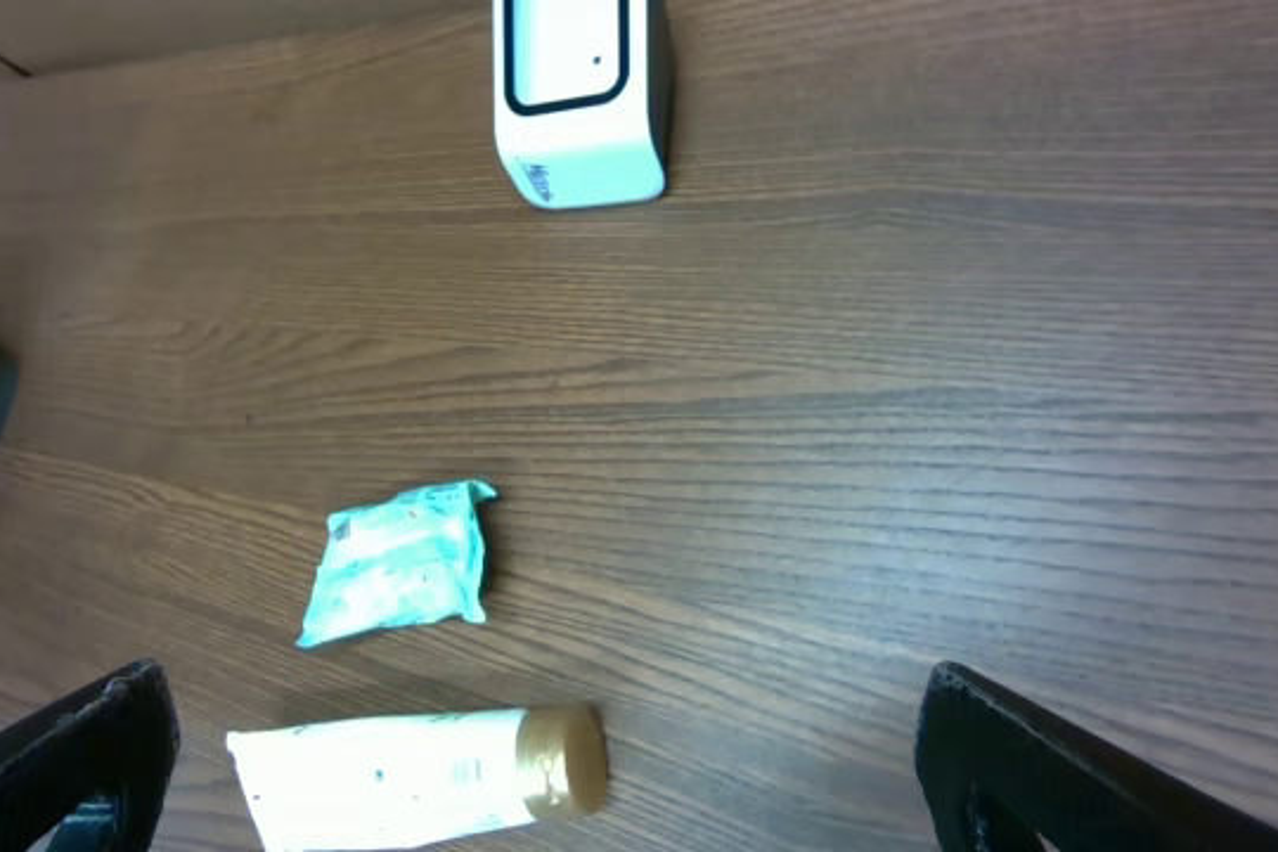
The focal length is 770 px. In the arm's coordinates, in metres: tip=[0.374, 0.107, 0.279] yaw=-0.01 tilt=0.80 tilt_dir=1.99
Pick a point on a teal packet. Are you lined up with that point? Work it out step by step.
Teal packet: at (403, 557)
Going straight down, the gripper lands at: (792, 666)
Error right in the picture ≈ -0.197 m
Error up in the picture ≈ 0.054 m
Picture right, in the arm's axes = (cos(yaw), sin(yaw)) = (cos(-0.01), sin(-0.01)) = (1.000, -0.010)
Picture up, in the arm's axes = (-sin(yaw), cos(yaw)) = (0.010, 1.000)
Move = error right × picture right + error up × picture up = -0.197 × (1.000, -0.010) + 0.054 × (0.010, 1.000) = (-0.196, 0.056) m
Goal = tip + move = (0.374, 0.107) + (-0.196, 0.056) = (0.178, 0.163) m
Distance to move = √((-0.196)² + 0.056²) = 0.204 m
Lined up (within 0.02 m)? 0.204 ≥ 0.02, so no
